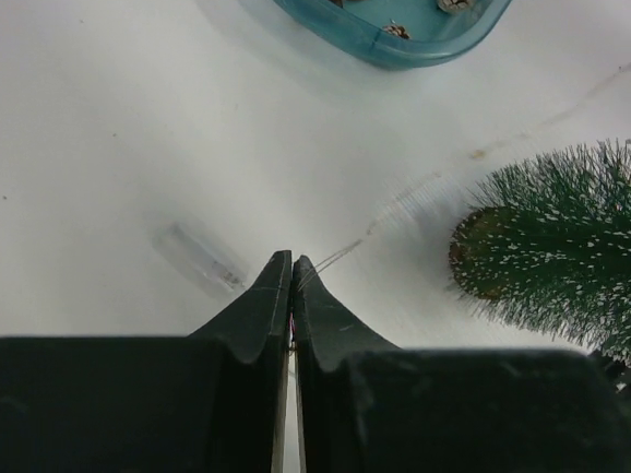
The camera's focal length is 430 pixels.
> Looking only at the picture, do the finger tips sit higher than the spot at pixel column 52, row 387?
Yes.
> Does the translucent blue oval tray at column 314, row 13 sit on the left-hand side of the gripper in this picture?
No
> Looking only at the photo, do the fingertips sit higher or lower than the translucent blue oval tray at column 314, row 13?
In the photo, the fingertips appear lower than the translucent blue oval tray at column 314, row 13.
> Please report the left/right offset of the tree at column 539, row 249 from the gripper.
Roughly 157 millimeters right.
